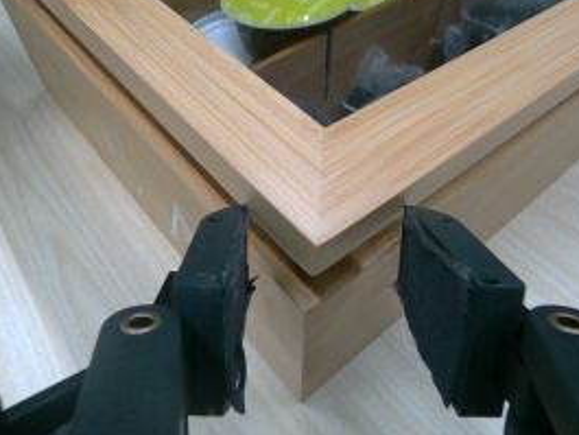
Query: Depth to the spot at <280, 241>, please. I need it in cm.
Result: 9.5 centimetres.
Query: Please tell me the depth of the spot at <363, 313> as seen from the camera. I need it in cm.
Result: 13.9 centimetres.
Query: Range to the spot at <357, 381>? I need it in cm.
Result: 17.3 centimetres.
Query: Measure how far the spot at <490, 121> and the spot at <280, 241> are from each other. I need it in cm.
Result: 5.5 centimetres.
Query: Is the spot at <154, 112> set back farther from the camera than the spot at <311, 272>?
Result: Yes.
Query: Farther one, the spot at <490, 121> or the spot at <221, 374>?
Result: The spot at <490, 121>.
